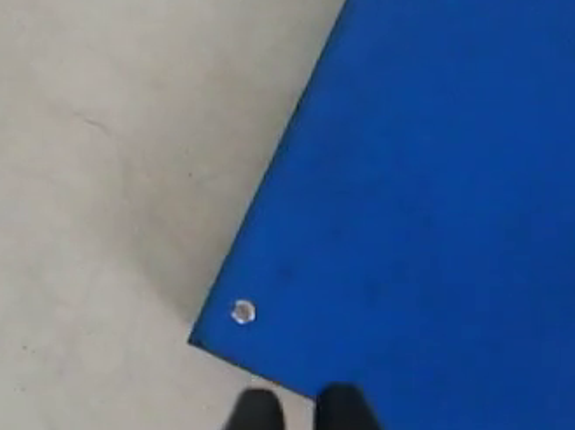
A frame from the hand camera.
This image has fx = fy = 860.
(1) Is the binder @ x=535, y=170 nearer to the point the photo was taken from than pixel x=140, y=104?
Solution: Yes.
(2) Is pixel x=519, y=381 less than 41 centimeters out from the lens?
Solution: Yes.
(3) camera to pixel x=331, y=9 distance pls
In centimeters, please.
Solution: 33.3 centimeters.
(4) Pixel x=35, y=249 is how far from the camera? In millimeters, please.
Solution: 338 millimeters from the camera.
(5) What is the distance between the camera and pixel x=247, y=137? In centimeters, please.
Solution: Maybe 33.0 centimeters.
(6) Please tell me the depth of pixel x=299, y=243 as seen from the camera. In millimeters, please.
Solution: I'd say 296 millimeters.
